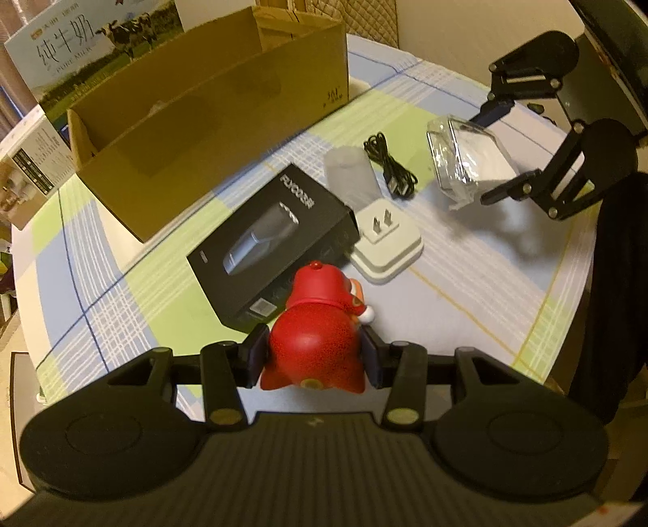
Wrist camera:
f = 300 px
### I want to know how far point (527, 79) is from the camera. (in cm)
15.2 cm.

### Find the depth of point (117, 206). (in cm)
24.1 cm.

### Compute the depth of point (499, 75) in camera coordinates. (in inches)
6.6 in.

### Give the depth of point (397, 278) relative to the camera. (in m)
0.250 m.

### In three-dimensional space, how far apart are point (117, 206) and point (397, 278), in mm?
268 mm.

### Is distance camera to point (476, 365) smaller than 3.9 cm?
No.

